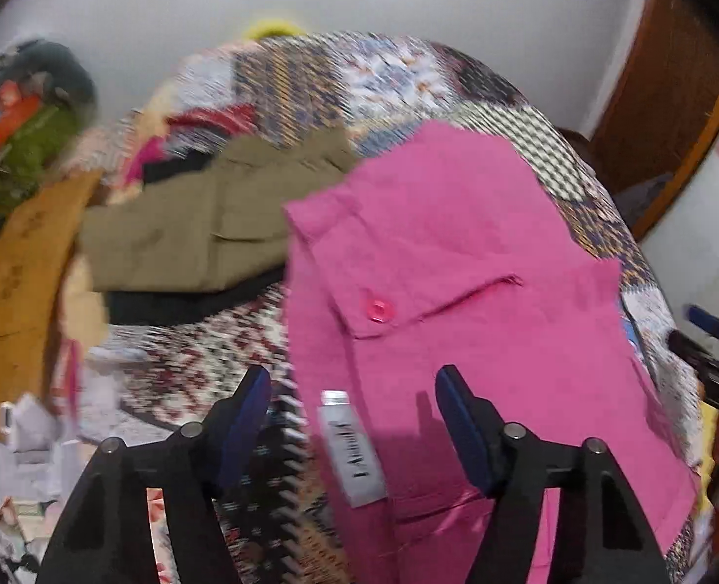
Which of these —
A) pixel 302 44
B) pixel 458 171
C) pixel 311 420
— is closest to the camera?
pixel 311 420

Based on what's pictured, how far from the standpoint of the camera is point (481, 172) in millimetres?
274

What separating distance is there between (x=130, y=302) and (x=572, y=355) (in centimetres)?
38.8

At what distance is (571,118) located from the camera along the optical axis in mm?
1506

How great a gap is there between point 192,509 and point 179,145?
46.9cm

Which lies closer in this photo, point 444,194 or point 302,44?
point 444,194

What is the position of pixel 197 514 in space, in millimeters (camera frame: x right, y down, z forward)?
(-33, 45, 43)

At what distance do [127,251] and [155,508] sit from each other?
244 millimetres

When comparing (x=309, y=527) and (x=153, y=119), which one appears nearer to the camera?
(x=309, y=527)

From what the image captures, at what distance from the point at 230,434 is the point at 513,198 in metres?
0.317

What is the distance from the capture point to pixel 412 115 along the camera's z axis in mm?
419

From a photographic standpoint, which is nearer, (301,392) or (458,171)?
(301,392)

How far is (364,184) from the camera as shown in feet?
0.839

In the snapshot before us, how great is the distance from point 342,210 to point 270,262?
3.17 inches

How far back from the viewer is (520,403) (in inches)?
6.16

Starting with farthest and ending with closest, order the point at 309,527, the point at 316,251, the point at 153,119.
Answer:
the point at 153,119 → the point at 316,251 → the point at 309,527

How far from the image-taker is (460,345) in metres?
0.180

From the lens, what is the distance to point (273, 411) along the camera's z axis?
0.548 feet

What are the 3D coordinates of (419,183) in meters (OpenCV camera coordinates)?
(0.050, -0.090, 0.237)

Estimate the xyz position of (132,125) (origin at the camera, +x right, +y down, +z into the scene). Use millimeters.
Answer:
(-569, -424, 516)

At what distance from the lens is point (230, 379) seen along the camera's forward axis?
0.212 metres

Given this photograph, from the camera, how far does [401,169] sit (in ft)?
0.825

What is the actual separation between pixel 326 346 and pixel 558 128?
2346mm
